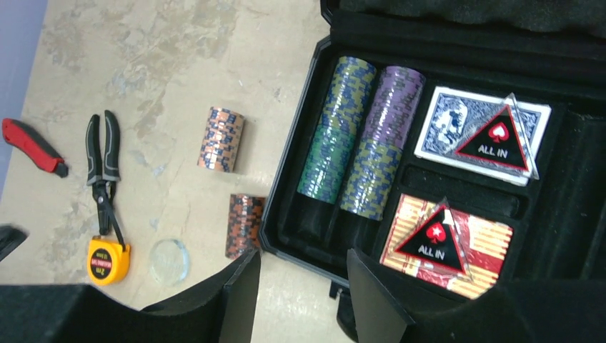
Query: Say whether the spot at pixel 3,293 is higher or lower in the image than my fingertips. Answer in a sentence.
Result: The spot at pixel 3,293 is lower in the image.
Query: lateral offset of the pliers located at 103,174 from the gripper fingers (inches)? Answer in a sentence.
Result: The lateral move that lines the hand up with the pliers located at 103,174 is 11.1 inches to the left.
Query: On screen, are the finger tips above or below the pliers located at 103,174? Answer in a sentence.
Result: In the picture, the finger tips are below the pliers located at 103,174.
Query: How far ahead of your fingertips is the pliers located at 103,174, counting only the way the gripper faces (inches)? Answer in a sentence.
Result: The along-axis distance from the fingertips to the pliers located at 103,174 works out to 9.5 inches.
